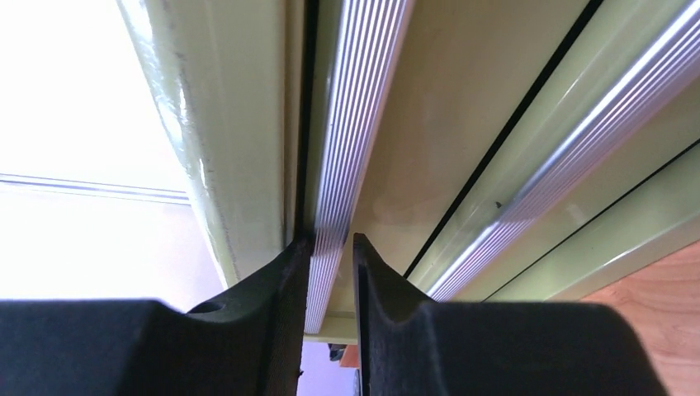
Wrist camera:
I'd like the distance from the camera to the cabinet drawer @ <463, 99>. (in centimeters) It's 10 centimeters away.
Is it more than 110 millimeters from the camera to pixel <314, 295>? Yes
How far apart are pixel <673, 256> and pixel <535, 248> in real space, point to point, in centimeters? About 5 centimeters, straight-line.
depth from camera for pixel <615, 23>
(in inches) Pixel <615, 23> sits about 3 inches away.
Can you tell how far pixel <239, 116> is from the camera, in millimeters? Maybe 89 millimeters.
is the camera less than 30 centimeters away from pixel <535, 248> Yes
